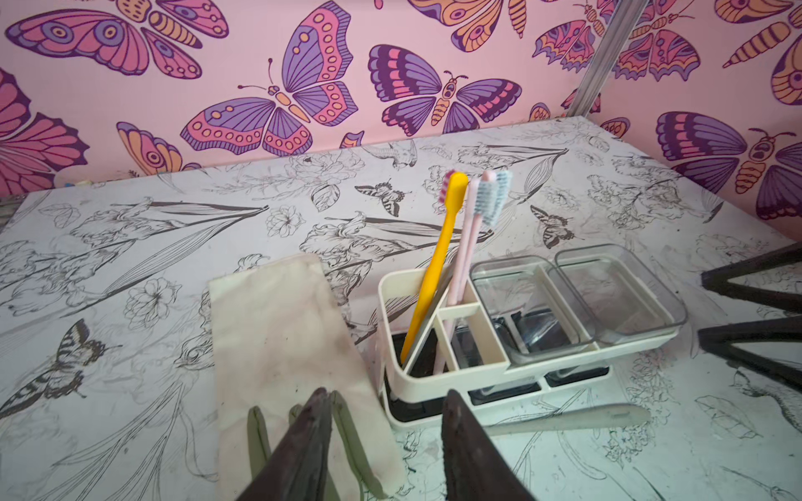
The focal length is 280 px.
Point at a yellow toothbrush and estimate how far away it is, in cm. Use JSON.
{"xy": [458, 181], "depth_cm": 17.4}
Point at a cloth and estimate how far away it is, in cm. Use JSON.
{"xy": [285, 350], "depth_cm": 27.3}
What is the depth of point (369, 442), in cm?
22.7
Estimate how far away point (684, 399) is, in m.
0.271
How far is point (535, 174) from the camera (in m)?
0.523
